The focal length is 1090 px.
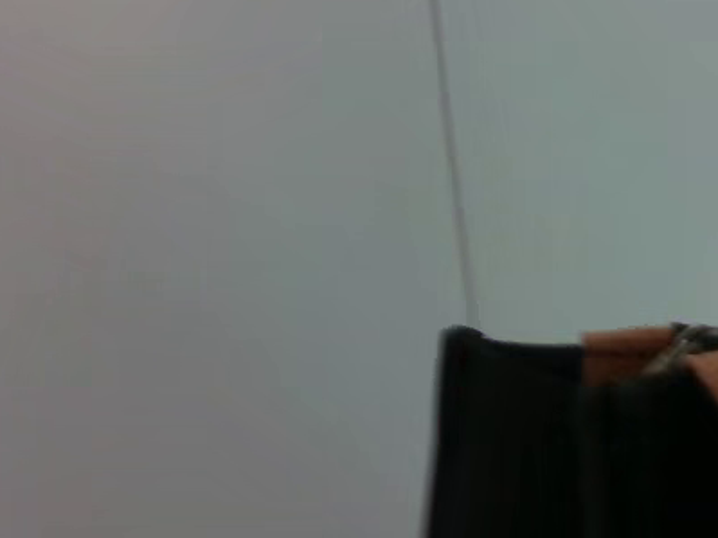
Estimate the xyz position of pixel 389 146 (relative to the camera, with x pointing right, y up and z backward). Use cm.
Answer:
(1.7, 6.9, -61.5)

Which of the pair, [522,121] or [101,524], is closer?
[101,524]

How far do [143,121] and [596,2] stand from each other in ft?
1.095

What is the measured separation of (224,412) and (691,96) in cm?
42.3

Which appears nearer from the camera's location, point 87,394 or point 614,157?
point 87,394

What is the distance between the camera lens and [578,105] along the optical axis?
0.702 meters

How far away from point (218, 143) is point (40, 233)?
0.329ft

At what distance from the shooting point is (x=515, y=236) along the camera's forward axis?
26.30 inches

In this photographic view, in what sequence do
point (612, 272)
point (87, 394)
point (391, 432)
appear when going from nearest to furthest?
point (87, 394), point (391, 432), point (612, 272)

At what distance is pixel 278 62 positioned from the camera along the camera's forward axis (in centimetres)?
57.6

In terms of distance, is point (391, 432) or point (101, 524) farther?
point (391, 432)

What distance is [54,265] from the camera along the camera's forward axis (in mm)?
508

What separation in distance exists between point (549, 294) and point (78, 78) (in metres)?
0.318

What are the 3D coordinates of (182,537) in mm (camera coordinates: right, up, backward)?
(-84, -129, -538)

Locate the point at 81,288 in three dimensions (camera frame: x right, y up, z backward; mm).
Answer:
(-127, -9, -515)

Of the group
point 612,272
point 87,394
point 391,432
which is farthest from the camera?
point 612,272

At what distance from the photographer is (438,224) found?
634 mm

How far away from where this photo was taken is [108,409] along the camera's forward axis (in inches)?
20.42

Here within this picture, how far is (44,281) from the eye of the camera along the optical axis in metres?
0.506

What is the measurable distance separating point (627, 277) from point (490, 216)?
125 mm

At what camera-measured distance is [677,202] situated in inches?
29.82

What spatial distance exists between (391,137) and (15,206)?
0.211m

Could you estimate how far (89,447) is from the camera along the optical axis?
1.680 feet
